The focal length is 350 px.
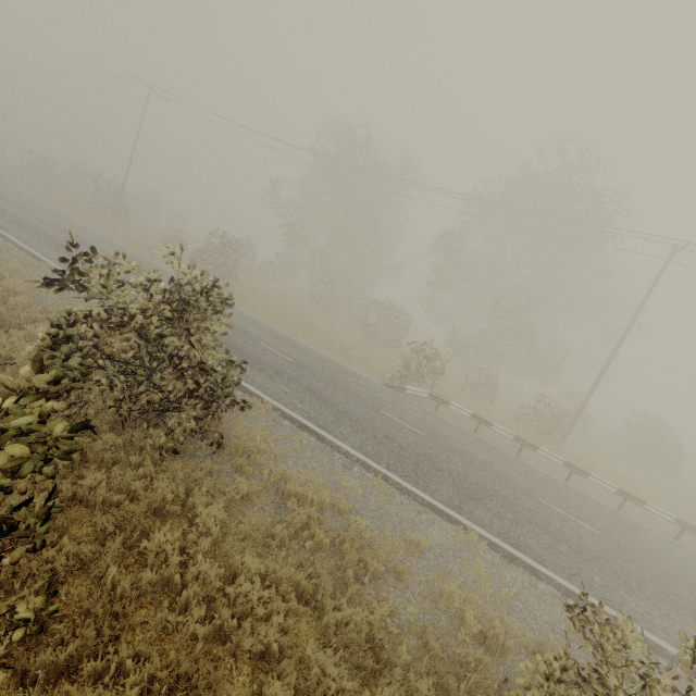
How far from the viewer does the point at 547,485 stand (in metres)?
12.7

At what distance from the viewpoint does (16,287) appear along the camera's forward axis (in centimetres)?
988

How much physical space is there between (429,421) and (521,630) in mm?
8154

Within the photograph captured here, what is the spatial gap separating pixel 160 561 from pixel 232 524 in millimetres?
1421

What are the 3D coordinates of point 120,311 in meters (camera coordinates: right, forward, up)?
(-3.69, 5.63, 0.59)

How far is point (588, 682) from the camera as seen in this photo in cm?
401

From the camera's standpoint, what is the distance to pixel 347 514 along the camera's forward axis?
285 inches

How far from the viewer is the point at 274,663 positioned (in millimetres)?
4055

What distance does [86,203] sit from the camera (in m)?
33.0

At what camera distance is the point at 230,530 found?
5828 mm

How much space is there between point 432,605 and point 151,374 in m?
6.29

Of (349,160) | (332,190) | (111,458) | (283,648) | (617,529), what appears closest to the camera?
(283,648)

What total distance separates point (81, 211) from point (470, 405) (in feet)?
110

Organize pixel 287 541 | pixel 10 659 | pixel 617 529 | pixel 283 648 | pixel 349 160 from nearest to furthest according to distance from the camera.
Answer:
pixel 10 659 → pixel 283 648 → pixel 287 541 → pixel 617 529 → pixel 349 160

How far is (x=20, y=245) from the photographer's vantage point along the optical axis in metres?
14.7

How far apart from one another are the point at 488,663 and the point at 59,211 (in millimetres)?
33812

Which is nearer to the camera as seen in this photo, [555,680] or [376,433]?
[555,680]

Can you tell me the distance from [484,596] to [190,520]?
559 centimetres

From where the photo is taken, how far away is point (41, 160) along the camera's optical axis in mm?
34531

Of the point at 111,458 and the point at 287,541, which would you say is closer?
the point at 287,541

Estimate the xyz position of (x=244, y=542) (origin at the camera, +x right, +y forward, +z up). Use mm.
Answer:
(-1735, 5812, -3242)

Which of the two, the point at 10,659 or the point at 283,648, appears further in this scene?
the point at 283,648

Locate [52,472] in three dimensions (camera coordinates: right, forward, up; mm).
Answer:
(-2275, 2682, -960)
